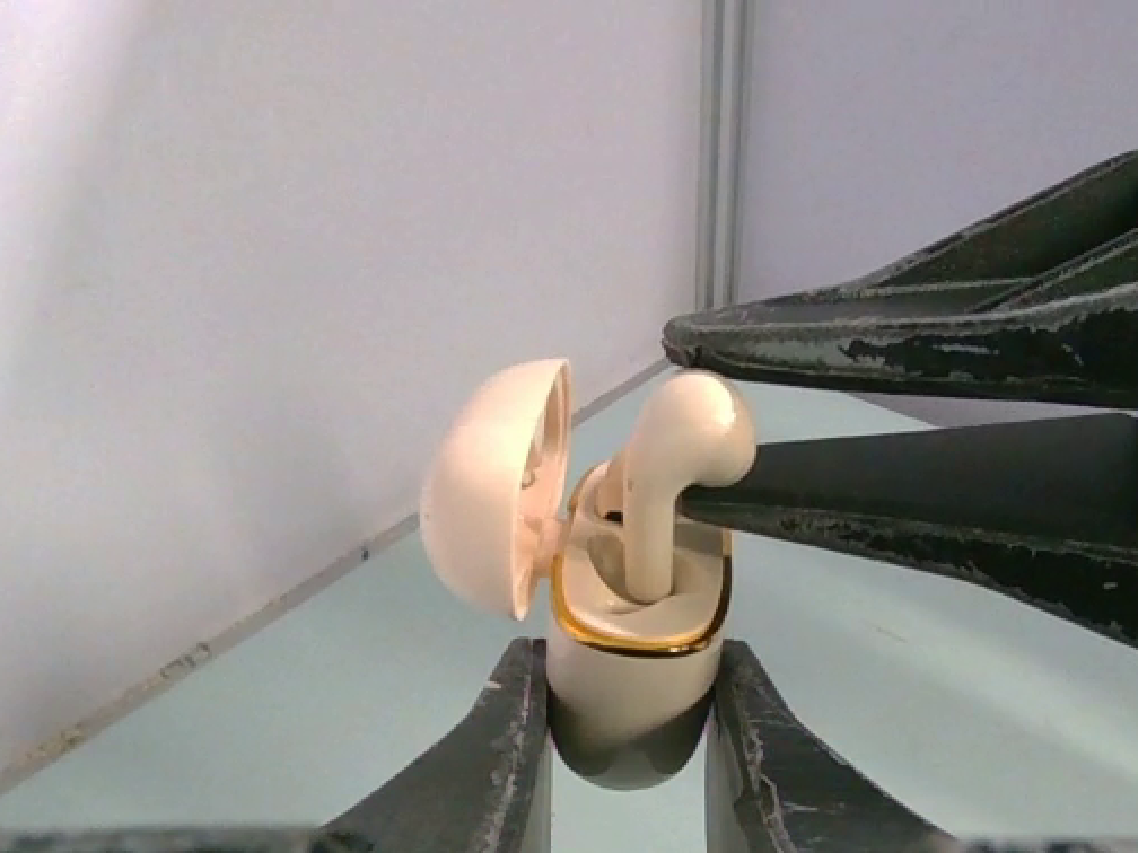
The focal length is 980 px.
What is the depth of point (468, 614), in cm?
62.4
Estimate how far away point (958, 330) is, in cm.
10.4
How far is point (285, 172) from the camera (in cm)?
54.0
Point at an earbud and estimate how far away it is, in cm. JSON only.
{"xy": [692, 445], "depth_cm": 11.4}
